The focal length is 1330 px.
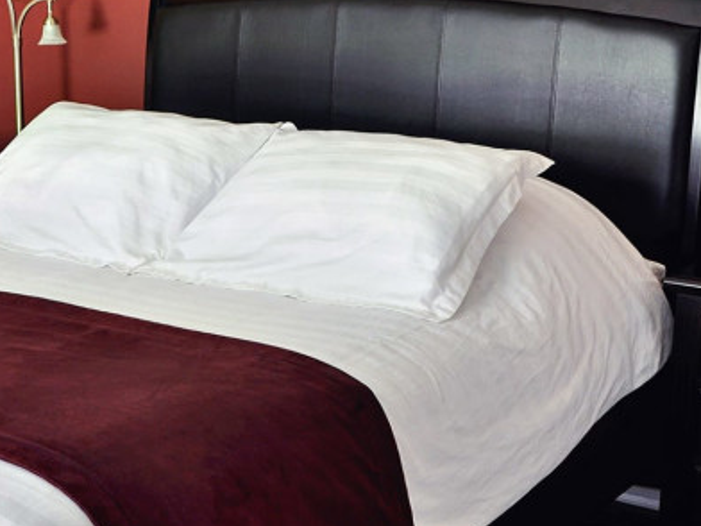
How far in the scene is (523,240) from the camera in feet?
8.27

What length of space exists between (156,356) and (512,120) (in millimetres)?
1226

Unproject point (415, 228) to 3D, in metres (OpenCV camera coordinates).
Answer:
(0.12, -0.06, 2.40)

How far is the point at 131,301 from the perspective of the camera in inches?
94.4

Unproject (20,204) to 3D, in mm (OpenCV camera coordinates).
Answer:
(-711, -125, 2837)

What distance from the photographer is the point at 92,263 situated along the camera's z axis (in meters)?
2.68

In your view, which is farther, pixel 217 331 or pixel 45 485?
pixel 217 331

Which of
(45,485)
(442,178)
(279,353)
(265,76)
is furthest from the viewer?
(265,76)

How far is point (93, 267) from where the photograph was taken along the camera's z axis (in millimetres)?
2660

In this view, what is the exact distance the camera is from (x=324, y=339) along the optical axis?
7.08 ft

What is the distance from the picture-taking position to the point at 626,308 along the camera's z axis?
102 inches

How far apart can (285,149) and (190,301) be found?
19.0 inches

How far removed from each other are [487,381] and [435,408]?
6.6 inches

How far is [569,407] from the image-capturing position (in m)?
2.39

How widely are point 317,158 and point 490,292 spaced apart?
18.8 inches

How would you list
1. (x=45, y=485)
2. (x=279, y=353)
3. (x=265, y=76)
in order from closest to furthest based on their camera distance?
(x=45, y=485)
(x=279, y=353)
(x=265, y=76)

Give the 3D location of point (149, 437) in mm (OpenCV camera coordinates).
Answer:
(-259, 225, 1709)

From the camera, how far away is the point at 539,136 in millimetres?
2944

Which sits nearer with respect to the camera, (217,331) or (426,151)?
(217,331)

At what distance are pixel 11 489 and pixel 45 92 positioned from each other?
250 centimetres

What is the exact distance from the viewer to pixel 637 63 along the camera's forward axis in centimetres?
281

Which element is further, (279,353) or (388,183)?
(388,183)

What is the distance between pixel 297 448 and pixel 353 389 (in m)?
0.19
